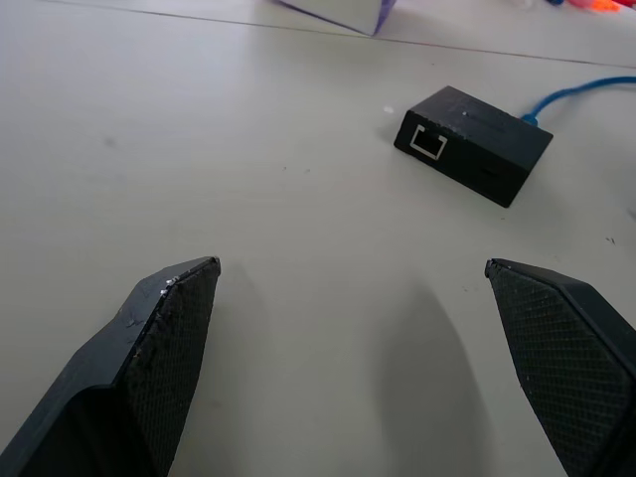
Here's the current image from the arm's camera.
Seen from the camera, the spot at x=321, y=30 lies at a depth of 243 mm.
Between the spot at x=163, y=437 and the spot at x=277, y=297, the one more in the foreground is the spot at x=163, y=437.
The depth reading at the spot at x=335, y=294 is 114 mm.
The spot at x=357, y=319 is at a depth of 110 mm.
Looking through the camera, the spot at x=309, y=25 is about 243 mm away.
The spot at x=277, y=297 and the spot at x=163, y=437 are 49 mm apart.
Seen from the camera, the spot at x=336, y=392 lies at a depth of 96 mm.
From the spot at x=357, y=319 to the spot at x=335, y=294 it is 10 mm.
